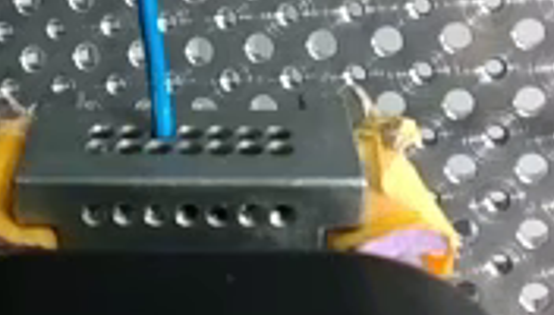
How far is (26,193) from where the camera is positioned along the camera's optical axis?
111 mm

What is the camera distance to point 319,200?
0.367ft

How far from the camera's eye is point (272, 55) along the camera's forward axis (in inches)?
11.79

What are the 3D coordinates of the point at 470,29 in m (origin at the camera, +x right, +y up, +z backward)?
(0.057, 0.038, -0.285)

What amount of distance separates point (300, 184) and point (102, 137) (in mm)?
27

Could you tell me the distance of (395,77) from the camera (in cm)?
29.2

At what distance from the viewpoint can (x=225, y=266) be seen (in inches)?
3.47

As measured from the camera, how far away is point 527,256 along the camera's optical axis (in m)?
0.295

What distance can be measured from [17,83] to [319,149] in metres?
0.227

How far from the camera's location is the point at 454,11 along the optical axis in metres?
0.284

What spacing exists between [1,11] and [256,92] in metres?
0.094

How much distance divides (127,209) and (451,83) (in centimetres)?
19.2

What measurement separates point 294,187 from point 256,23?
7.58 inches

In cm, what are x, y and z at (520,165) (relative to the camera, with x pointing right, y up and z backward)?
(7.2, -0.2, -28.9)

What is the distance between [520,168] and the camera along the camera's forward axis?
0.950 ft

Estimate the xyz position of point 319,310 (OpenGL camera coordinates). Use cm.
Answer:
(0.4, -1.3, -8.3)

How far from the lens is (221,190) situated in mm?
111
